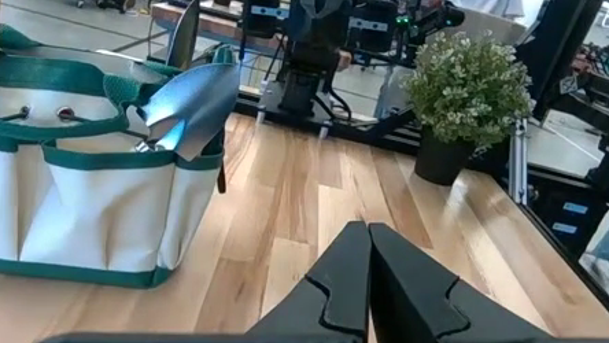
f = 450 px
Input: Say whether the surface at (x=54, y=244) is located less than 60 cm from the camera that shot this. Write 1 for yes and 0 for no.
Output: 1
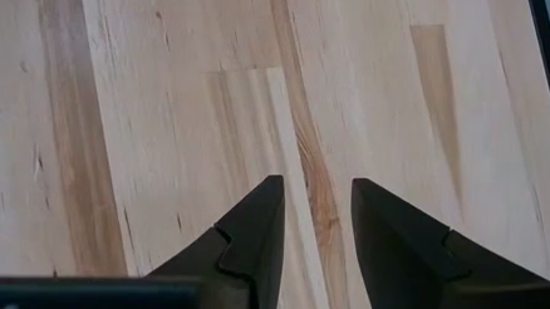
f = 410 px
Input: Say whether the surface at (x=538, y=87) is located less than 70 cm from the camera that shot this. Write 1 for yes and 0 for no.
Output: 1
